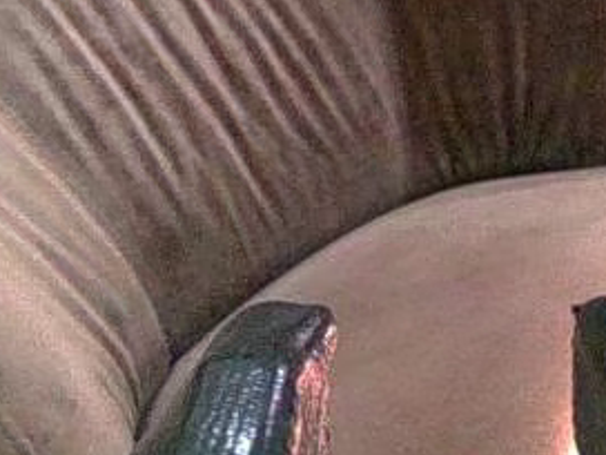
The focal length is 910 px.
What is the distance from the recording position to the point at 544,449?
46.8 centimetres

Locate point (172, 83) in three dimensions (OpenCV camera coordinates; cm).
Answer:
(-10.1, -11.3, 73.3)

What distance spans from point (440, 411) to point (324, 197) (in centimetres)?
32.6

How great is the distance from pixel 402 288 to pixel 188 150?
0.201 metres

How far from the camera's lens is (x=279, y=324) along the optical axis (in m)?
0.088

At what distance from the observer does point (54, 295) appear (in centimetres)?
56.2

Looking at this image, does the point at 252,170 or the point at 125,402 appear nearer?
the point at 125,402

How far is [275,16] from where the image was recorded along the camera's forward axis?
798mm

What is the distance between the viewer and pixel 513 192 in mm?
807

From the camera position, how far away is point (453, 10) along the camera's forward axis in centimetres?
82.9

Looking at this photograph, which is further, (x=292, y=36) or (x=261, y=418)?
(x=292, y=36)

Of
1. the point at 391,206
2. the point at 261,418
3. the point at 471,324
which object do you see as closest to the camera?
the point at 261,418

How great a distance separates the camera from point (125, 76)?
71.0 cm

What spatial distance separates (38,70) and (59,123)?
1.66 inches

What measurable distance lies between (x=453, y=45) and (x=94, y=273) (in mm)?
399

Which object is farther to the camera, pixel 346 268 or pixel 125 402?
pixel 346 268

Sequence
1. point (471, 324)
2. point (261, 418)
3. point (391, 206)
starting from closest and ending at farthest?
point (261, 418)
point (471, 324)
point (391, 206)

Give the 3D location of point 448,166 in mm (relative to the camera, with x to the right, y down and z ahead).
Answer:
(142, -58, 873)

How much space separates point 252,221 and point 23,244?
0.238 meters

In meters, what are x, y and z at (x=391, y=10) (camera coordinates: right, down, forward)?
(0.082, -0.199, 0.838)

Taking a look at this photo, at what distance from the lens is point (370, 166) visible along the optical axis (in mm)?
838

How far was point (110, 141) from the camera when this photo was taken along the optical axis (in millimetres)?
684

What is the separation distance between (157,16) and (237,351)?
0.696 m
